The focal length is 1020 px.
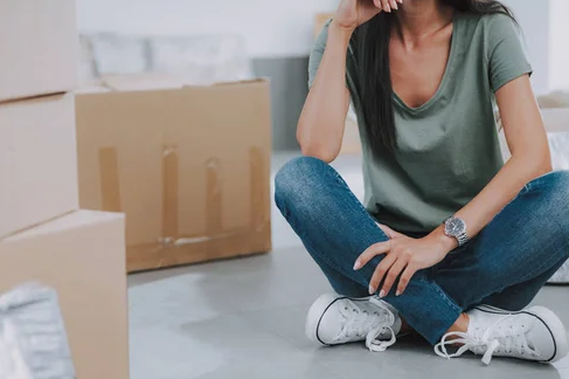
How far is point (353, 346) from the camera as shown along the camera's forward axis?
195 cm

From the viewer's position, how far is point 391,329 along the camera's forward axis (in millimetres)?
1947

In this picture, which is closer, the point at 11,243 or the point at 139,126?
the point at 11,243

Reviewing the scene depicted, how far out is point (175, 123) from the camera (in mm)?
2647

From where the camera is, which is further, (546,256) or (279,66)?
(279,66)

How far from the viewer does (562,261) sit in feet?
6.11

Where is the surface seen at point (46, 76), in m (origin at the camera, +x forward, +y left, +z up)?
(1.39, 0.33, 0.15)

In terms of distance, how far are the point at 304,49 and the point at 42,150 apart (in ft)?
12.6

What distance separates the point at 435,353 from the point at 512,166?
0.37m

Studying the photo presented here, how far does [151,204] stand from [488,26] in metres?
1.08

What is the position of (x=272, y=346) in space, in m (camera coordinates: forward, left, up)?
(1.96, 0.02, -0.30)

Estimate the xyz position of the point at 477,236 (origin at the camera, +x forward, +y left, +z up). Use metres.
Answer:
(1.87, -0.35, -0.09)

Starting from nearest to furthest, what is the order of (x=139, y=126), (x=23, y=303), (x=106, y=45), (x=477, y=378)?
1. (x=23, y=303)
2. (x=477, y=378)
3. (x=139, y=126)
4. (x=106, y=45)

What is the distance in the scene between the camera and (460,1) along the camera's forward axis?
6.45 ft

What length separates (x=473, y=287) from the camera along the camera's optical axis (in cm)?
187

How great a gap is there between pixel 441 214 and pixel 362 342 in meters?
0.29

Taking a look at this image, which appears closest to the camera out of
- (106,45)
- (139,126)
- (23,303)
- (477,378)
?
(23,303)

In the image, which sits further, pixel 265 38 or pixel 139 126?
pixel 265 38

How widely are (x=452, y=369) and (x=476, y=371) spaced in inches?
1.6

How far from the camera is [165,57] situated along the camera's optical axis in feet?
15.0

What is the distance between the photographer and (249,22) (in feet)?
16.2

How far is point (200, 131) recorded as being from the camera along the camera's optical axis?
268 centimetres

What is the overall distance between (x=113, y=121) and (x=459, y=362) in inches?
44.8
